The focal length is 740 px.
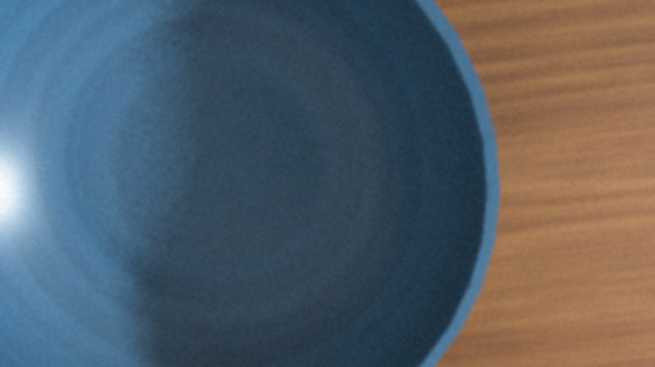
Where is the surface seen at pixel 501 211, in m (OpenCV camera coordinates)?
(0.051, 0.008, 0.210)

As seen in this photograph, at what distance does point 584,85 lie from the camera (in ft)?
0.659

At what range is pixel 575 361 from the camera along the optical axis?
0.222 m

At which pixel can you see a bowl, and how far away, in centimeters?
(186, 169), 20.4 centimeters

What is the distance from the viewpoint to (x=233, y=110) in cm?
20.0

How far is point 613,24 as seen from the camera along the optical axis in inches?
7.75

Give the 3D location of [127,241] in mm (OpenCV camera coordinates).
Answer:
(-56, 16, 209)

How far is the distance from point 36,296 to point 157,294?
0.031 metres

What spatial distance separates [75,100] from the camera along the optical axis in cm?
19.7

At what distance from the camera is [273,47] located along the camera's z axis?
0.195m

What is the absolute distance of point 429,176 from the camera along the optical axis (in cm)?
18.8

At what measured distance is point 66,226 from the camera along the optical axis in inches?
8.03
